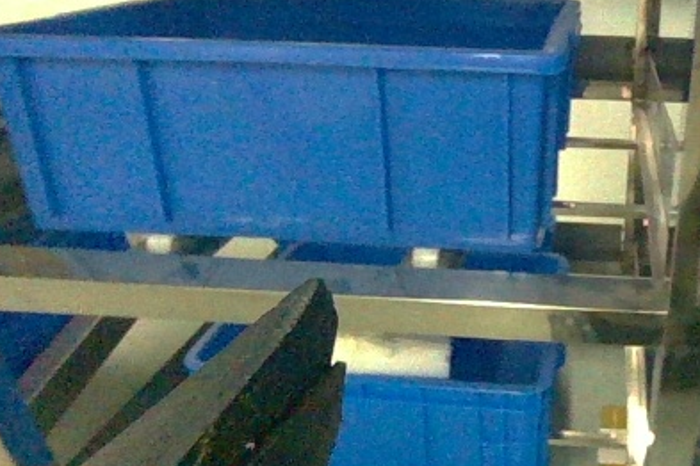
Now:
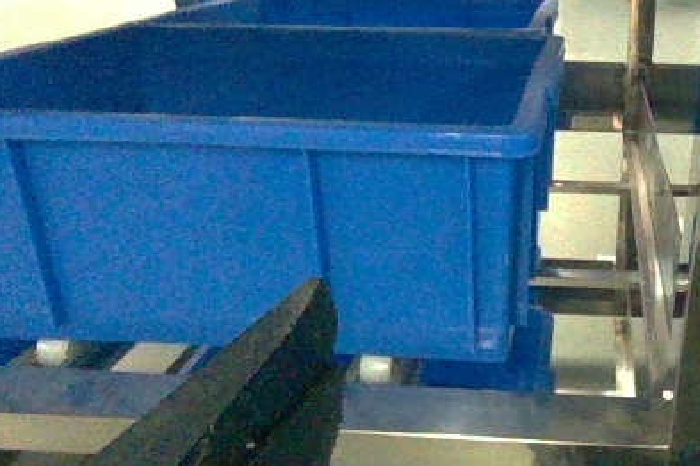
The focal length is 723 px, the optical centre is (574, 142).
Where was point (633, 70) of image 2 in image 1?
[641, 43]
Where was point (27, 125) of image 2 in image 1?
[152, 48]
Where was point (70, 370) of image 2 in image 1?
[178, 255]
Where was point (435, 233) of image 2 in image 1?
[478, 140]
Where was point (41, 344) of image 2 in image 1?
[150, 238]
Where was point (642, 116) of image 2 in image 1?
[649, 85]
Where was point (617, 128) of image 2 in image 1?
[626, 97]
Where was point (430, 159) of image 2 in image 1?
[475, 76]
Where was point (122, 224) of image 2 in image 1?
[222, 133]
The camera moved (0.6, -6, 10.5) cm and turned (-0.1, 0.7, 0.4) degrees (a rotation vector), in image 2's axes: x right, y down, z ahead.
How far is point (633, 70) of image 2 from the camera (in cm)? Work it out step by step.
Same point in image 1: (641, 43)
Lens distortion: small
Without the rotation = (641, 43) rotated by (0.1, -0.7, -0.4) degrees = (631, 41)
Shift in y = 41 - 70 = -29 px
Pixels from centre = 41 - 142 = -101 px
Depth = (focal length * move down - pixels from centre * move ahead) / shift = (723 * (-6) - (-101) * 10.5) / (-29) = (-4338 - (-1060.5)) / (-29) = -3277.5 / (-29) = 113.0 cm
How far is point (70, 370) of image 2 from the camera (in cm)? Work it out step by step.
Same point in image 1: (178, 255)
Lens distortion: small
Without the rotation = (178, 255) rotated by (0.1, -0.7, -0.4) degrees = (167, 257)
Shift in y = 257 - 370 = -113 px
Pixels from centre = 257 - 142 = 115 px
Depth = (focal length * move down - pixels from centre * move ahead) / shift = (723 * (-6) - 115 * 10.5) / (-113) = (-4338 - 1207.5) / (-113) = -5545.5 / (-113) = 49.1 cm
